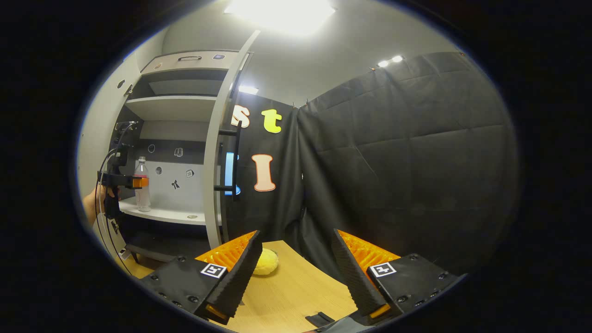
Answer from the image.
[request] So how far away from us is point (385, 237) in this picture, in metres? Just the number.
[reply] 0.575
[request] Compare point (348, 225) with point (199, 187): which one is closer to the camera?
[reply] point (199, 187)
[request] depth check: point (190, 241) vs point (366, 185), which is farther
[reply] point (366, 185)
[request] please estimate depth for point (207, 166)
Use metres. Just the number.
[reply] 0.189
[request] How far from the camera would you say point (183, 114) is, in metres? Just the number.
[reply] 0.531
